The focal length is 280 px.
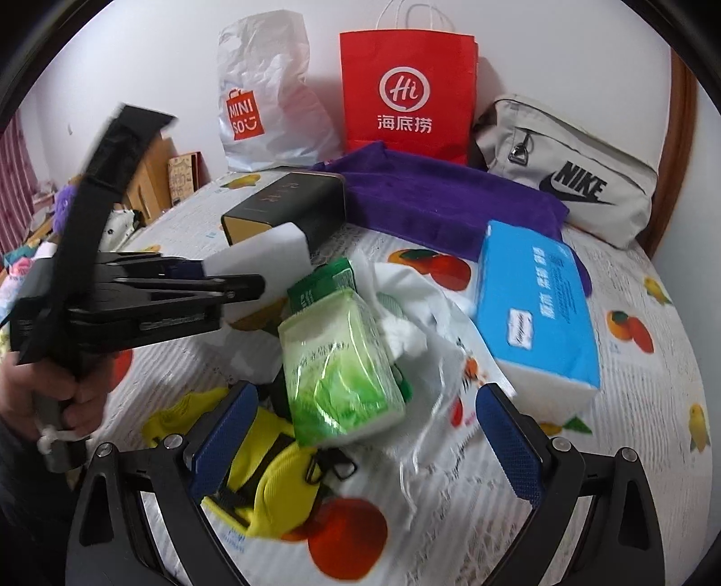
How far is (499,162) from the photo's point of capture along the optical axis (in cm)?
37.4

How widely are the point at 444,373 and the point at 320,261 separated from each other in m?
0.177

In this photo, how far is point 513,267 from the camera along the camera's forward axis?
17.8 centimetres

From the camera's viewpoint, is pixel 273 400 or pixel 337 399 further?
pixel 273 400

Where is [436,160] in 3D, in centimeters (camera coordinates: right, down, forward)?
(11.7, -24.5, 41.0)

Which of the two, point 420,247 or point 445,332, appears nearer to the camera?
point 445,332

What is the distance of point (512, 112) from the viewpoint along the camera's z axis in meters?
0.324

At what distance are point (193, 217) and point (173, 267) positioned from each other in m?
0.267

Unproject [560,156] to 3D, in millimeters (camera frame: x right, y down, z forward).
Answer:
(299, -232, 304)

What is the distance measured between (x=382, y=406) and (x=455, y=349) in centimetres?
5.4

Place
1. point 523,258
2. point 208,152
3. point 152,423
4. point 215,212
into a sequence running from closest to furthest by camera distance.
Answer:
point 152,423 < point 523,258 < point 215,212 < point 208,152

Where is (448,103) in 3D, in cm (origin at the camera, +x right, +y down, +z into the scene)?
(13.4, -33.1, 35.0)

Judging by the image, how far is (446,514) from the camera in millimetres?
120

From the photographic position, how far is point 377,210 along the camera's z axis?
29.7 cm

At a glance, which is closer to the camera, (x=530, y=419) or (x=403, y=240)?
(x=530, y=419)

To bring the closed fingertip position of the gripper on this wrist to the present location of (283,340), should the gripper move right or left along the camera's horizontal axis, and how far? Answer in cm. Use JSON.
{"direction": "left", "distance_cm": 4.9}

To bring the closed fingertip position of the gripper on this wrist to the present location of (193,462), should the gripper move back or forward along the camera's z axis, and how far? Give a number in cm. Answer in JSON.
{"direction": "back", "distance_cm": 7.1}

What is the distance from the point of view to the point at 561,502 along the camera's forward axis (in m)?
0.042

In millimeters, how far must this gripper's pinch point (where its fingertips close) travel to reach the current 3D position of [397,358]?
25

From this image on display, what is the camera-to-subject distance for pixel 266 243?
193 millimetres

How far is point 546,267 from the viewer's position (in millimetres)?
176

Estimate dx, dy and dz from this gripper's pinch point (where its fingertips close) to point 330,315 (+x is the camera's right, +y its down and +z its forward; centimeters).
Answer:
(-2.0, -3.1, 1.8)

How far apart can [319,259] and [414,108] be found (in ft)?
1.071

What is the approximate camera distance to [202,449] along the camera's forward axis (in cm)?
6.3

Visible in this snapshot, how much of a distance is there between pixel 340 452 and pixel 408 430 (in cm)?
4.4

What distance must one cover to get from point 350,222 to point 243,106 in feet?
1.054

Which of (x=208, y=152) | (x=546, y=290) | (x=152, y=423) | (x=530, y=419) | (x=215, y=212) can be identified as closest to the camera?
(x=530, y=419)
